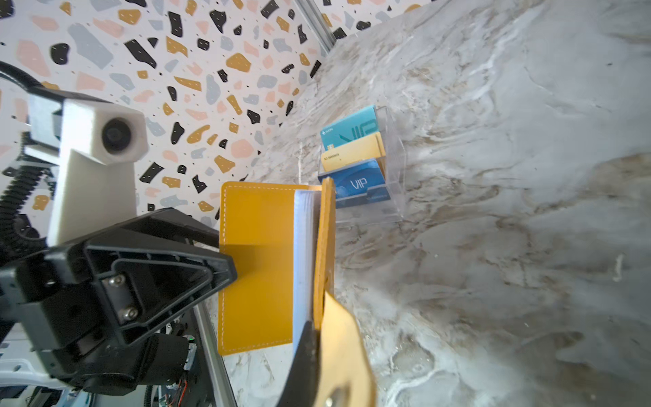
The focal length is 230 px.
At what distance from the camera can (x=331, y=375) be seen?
0.211 feet

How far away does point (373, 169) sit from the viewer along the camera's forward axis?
26.3 cm

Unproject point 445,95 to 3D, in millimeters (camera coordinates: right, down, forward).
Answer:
(171, -136, 313)

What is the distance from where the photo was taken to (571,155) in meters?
0.193

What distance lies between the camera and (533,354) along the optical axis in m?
0.153

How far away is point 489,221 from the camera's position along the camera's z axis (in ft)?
0.677

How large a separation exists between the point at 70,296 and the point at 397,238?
0.845ft

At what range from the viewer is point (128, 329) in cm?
13.5

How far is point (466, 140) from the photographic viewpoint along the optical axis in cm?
26.0

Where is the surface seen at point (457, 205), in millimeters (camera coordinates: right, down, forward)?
(139, 4, 232)

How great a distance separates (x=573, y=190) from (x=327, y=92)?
18.54 inches

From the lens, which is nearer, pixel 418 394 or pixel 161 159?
pixel 418 394

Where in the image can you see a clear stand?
(394, 148)

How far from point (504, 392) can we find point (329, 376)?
16.7 cm

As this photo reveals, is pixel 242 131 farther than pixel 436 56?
Yes

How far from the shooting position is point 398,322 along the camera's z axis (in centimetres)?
21.2

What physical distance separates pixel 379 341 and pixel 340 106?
1.322ft

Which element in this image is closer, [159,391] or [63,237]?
[63,237]
